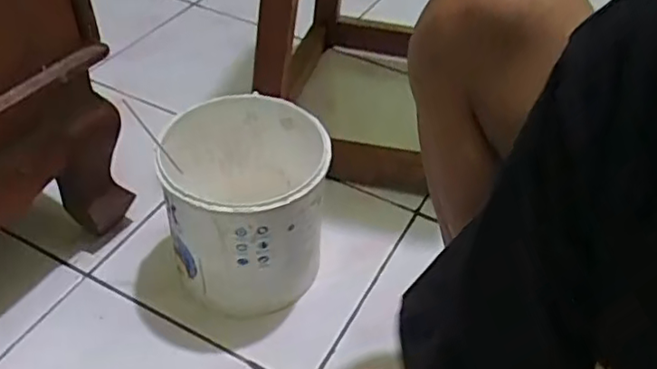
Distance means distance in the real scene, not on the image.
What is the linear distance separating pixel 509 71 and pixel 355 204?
1.648 feet

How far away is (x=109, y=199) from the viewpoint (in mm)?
767

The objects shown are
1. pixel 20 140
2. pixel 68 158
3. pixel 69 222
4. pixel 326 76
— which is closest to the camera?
pixel 20 140

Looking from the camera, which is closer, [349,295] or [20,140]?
[20,140]

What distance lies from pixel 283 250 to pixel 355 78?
1.537 feet

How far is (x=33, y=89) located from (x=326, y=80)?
1.671ft

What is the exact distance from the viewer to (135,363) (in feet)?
2.197

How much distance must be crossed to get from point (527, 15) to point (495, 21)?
0.064 feet

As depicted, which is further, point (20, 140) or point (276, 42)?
point (276, 42)

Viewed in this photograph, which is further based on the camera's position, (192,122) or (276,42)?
(276,42)

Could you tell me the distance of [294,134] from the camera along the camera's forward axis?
29.05 inches

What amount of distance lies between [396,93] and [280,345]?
521 mm

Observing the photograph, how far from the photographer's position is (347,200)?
34.59 inches

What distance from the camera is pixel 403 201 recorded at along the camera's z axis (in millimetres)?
864

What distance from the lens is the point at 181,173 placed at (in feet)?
2.237

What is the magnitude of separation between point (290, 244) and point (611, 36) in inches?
16.34

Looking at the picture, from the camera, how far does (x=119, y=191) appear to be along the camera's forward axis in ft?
2.545

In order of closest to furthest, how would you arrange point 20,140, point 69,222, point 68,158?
point 20,140
point 68,158
point 69,222

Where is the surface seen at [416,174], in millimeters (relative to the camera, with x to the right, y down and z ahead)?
(133, -16, 947)

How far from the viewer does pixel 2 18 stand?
0.605m

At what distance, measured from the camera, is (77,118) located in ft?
2.102

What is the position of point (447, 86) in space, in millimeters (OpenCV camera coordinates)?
(79, -65, 417)

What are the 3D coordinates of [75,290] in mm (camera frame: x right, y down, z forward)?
(-297, 125, 737)
